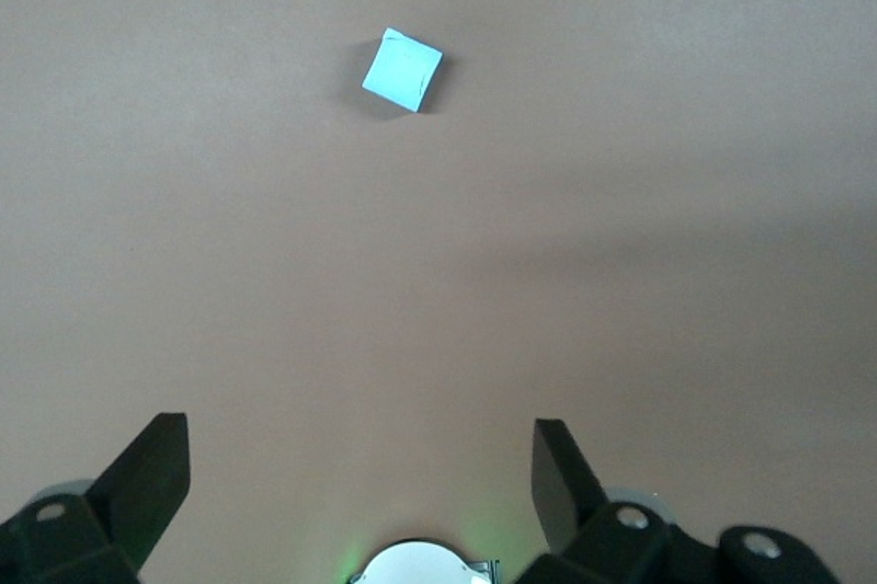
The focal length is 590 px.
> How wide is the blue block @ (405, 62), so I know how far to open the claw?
5.7 cm
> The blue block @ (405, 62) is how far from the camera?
56.8 cm
